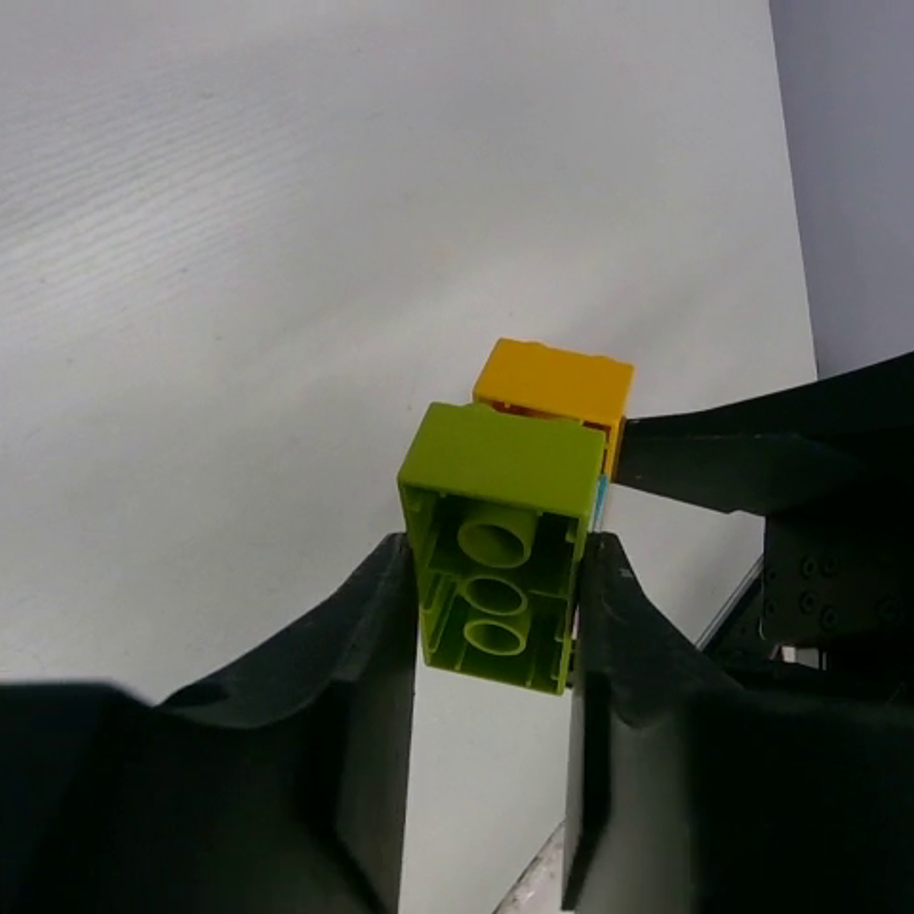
the lime green brick at 496,486 measured width - 30 mm
